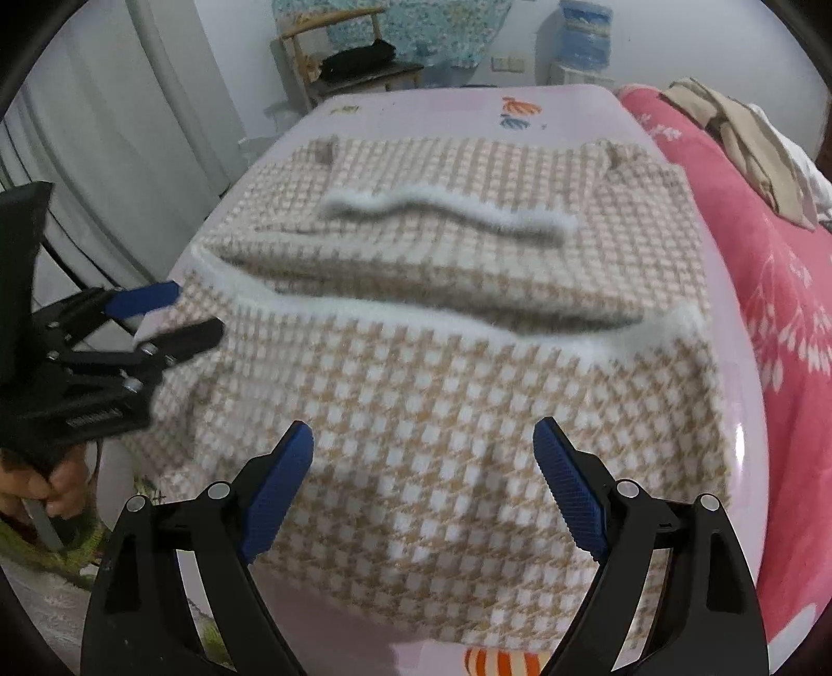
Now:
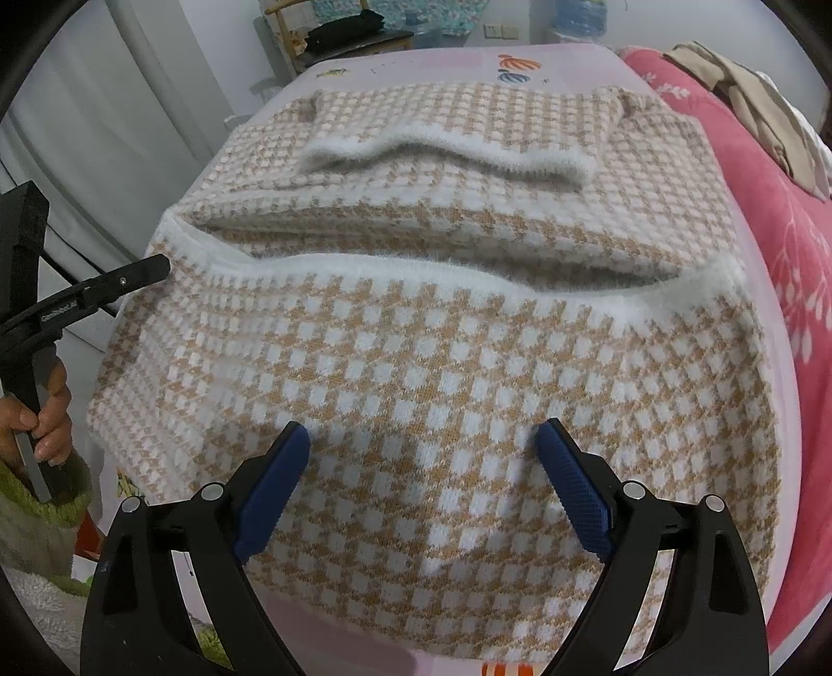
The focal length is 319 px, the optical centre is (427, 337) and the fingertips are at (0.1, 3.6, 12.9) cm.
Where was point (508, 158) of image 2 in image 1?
[500, 218]
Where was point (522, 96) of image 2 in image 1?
[517, 153]
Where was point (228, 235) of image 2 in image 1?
[253, 270]
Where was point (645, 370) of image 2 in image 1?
[607, 401]
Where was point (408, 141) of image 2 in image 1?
[415, 200]
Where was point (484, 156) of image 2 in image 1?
[480, 216]
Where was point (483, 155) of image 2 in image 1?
[479, 215]
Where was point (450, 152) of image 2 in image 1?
[450, 211]
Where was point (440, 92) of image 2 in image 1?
[444, 149]
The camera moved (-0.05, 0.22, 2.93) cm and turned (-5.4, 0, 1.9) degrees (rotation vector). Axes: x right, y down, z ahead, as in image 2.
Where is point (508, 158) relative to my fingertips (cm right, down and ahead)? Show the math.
In image 1: (500, 218)
Lens distortion: too large to triangulate
Depth ≈ 14.0 cm
Right of the camera ≈ 4.2 cm
Down from the camera ≈ -9.1 cm
From the fingertips = (right, down, depth) - fingertips = (4.2, -9.1, 14.0) - (0.1, 3.6, 12.9) = (4.1, -12.7, 1.1) cm
Would the fingertips close on that exact spot? no
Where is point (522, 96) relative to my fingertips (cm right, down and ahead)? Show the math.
In image 1: (517, 153)
Lens distortion: too large to triangulate
Depth ≈ 16.0 cm
Right of the camera ≈ 6.4 cm
Down from the camera ≈ -16.1 cm
From the fingertips = (right, down, depth) - fingertips = (6.4, -16.1, 16.0) - (0.1, 3.6, 12.9) = (6.3, -19.7, 3.1) cm
Would the fingertips close on that exact spot? no
